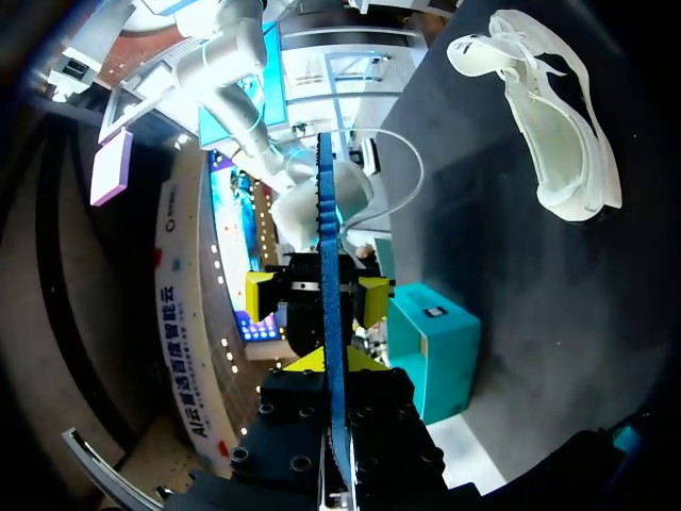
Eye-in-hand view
**Question:** Say the depth of the insole @ (328, 277). Use mm. Number only.
**Answer:** 80

**Question:** Find the depth of the surface at (437, 130). Use mm. Number only.
**Answer:** 443

**Question:** How far off is the surface at (382, 85) from whoever took this picture? Use mm. Number only.
**Answer:** 2238

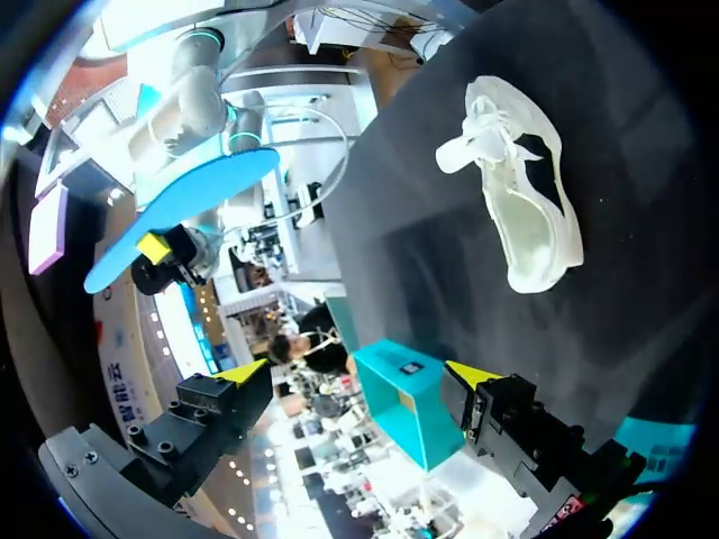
**Question:** Say the depth of the insole @ (181, 207). Use mm. Number only.
**Answer:** 170

**Question:** Find the depth of the surface at (498, 240). Use mm. Number only.
**Answer:** 335

**Question:** How far off is the surface at (381, 182) from whoever took this picture? Use mm. Number only.
**Answer:** 591

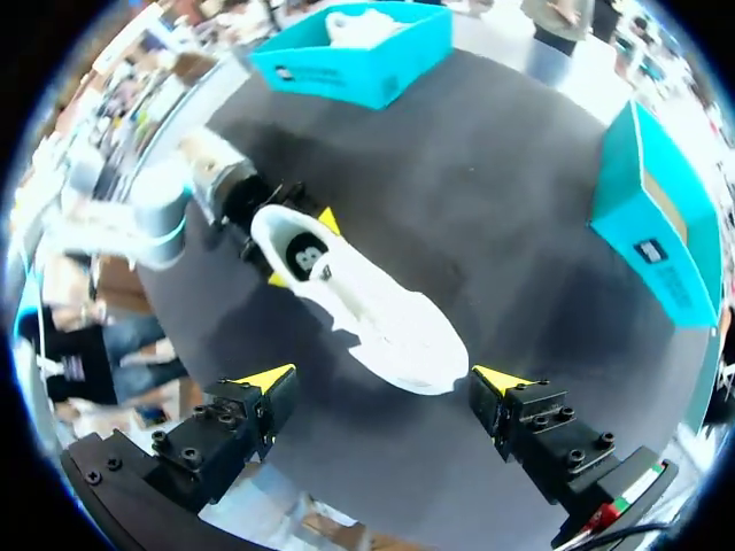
**Question:** Say the depth of the shoe @ (368, 303). Use mm. Number only.
**Answer:** 230

**Question:** Find the depth of the surface at (585, 358). Use mm. Number only.
**Answer:** 256

**Question:** How far off is the surface at (550, 129) from whoever took this picture? Use mm. Number only.
**Answer:** 307

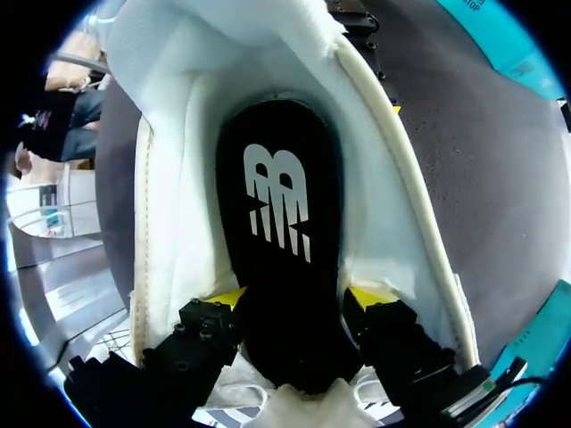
**Question:** Say the depth of the surface at (428, 158). Use mm. Number only.
**Answer:** 107

**Question:** Find the depth of the surface at (437, 158). Use mm. Number only.
**Answer:** 105

**Question:** How far off is the surface at (435, 207) from whoever took this picture? Use mm. Number only.
**Answer:** 110

